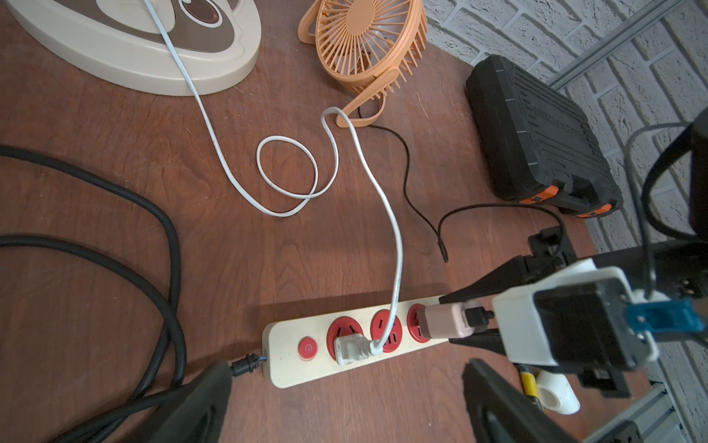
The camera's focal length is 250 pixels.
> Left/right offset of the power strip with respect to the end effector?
Around 3.9 cm to the left.
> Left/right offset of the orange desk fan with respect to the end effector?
Around 2.4 cm to the right.
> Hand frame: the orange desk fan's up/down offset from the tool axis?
Moving 13.9 cm up aligns it.
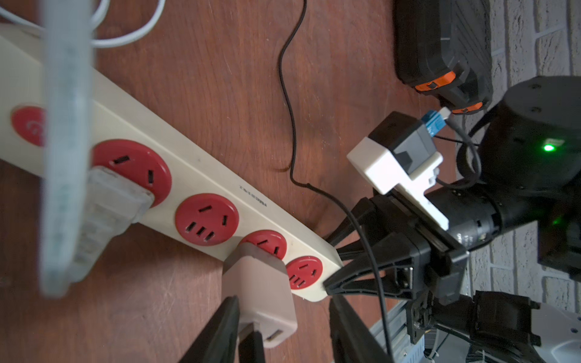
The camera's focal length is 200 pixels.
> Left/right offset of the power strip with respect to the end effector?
Around 7.0 cm to the left.
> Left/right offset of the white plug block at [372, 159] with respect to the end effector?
Around 6.2 cm to the right.
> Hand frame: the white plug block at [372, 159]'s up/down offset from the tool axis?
Moving 3.8 cm up aligns it.
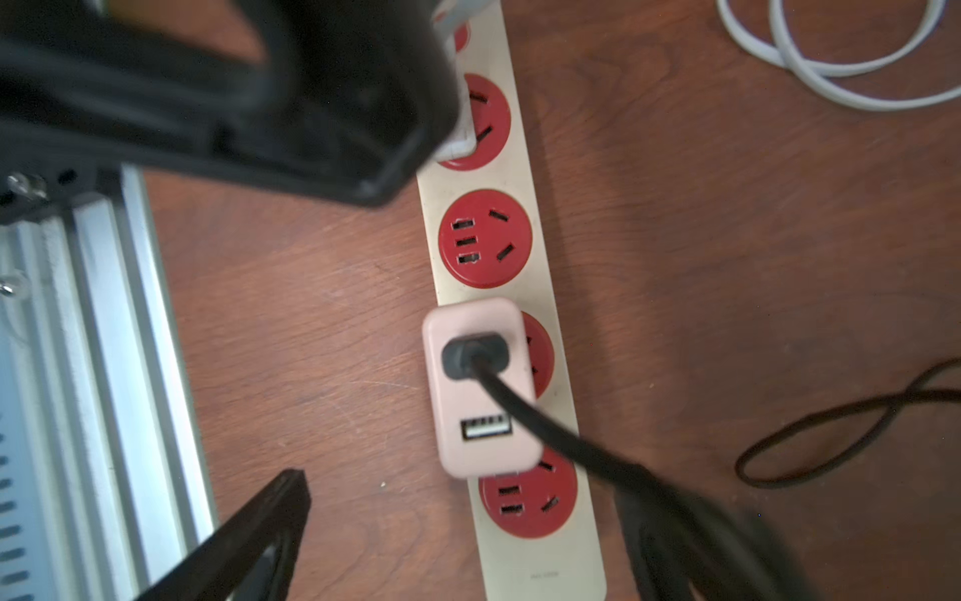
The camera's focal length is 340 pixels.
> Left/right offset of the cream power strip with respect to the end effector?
Around 0.4 cm to the right.
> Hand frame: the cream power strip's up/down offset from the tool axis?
Moving 6.0 cm up aligns it.
